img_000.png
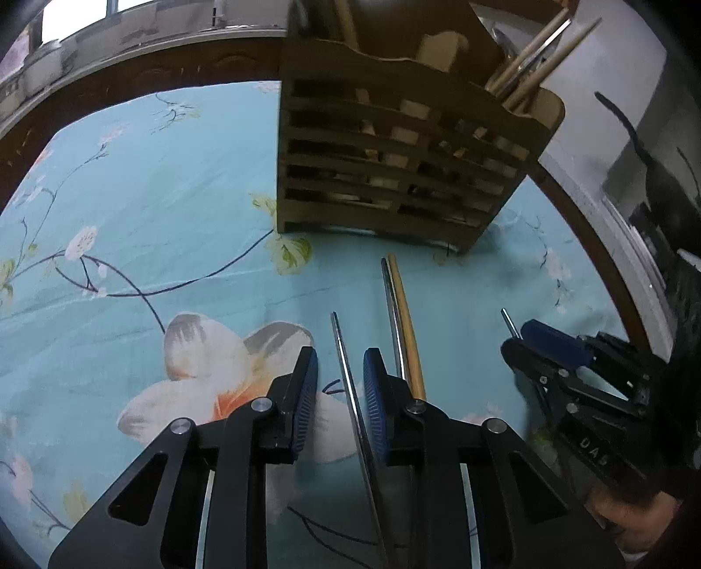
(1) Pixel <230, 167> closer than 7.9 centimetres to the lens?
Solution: No.
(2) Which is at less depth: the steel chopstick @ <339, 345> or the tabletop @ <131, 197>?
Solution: The steel chopstick.
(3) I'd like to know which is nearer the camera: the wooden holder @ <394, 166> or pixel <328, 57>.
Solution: Pixel <328, 57>.
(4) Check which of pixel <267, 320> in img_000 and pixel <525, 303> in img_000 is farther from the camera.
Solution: Pixel <525, 303> in img_000.
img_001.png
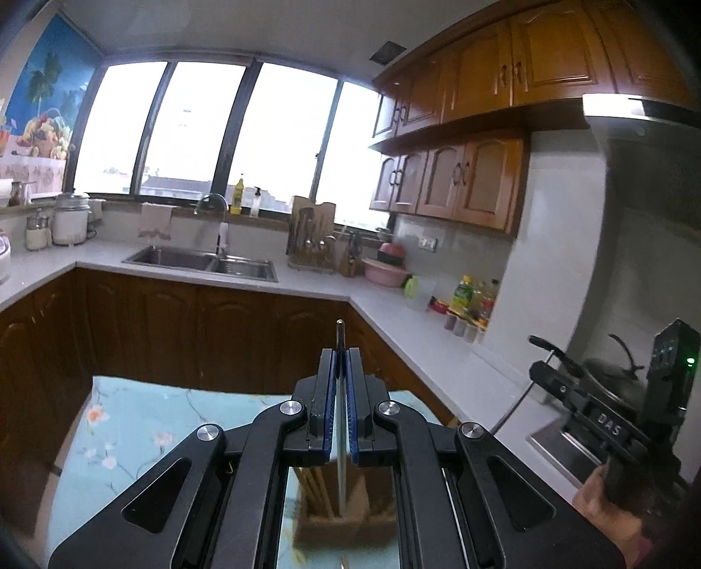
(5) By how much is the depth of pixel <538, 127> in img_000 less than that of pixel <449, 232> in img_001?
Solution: 137.4 centimetres.
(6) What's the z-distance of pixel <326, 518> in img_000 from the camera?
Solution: About 8.6 centimetres.
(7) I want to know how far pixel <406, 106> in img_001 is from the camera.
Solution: About 124.5 centimetres.
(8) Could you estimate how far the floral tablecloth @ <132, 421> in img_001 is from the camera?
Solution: About 35.0 centimetres.
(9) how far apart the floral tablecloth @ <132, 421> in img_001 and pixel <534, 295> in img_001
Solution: About 109.9 centimetres.
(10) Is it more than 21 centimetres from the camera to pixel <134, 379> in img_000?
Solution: No.
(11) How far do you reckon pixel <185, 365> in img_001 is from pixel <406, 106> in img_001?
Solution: About 182.4 centimetres.
